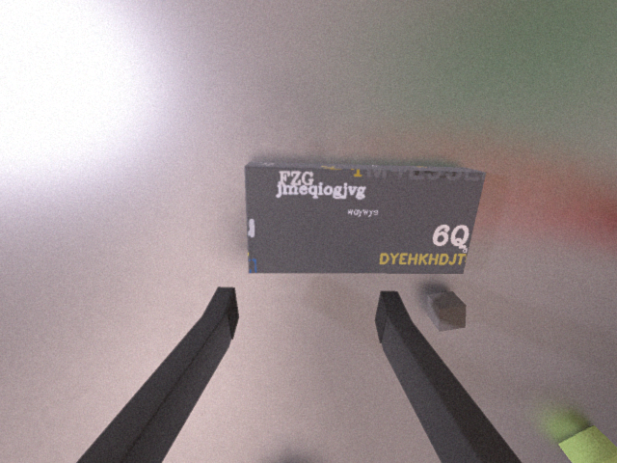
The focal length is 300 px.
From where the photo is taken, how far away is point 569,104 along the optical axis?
17.5 cm

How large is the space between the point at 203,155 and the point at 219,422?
0.212 m

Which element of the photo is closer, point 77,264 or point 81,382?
point 77,264

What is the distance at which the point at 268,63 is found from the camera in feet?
0.523

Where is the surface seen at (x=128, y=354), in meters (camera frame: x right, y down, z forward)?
(-0.131, 0.090, 0.216)

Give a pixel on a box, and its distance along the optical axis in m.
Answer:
[360, 218], 0.168 m

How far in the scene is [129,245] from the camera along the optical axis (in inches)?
7.44

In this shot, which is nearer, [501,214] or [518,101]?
[518,101]

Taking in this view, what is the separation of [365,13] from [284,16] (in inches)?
1.66

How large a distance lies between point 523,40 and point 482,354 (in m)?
0.216

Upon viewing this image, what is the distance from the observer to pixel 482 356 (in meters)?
0.236

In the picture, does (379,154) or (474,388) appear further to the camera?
(474,388)

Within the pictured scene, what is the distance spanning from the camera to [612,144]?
0.606 ft

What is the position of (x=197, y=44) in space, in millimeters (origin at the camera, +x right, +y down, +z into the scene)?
(-58, -97, 155)

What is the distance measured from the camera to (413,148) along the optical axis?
17.9 centimetres

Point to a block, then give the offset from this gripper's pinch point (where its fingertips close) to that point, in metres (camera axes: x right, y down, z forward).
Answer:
[446,311], offset (0.093, 0.014, 0.038)

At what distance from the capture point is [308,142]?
0.174 m

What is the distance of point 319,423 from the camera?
0.250m

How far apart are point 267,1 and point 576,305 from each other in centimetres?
29.2
